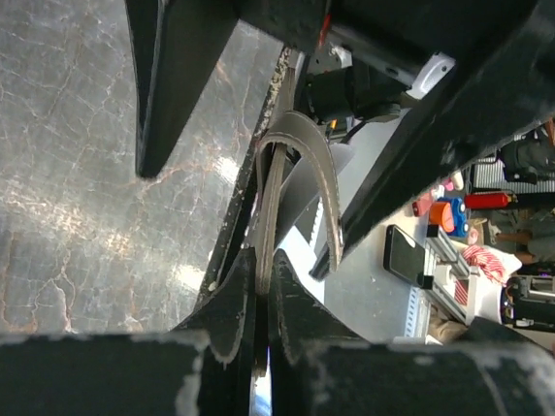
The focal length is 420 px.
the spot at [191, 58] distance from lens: 138mm
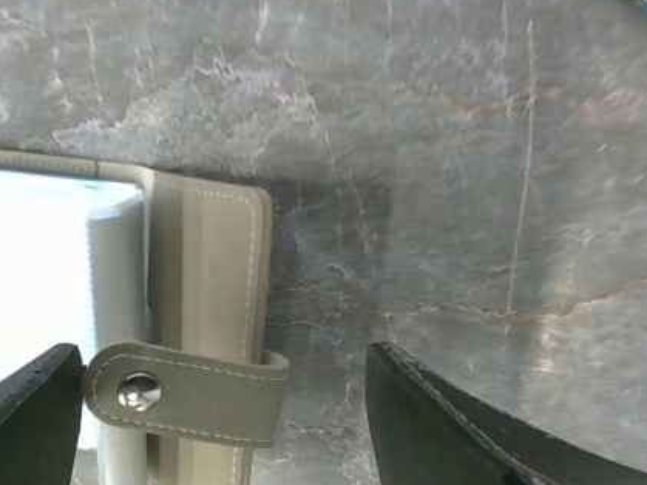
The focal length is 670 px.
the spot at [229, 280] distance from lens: 178mm
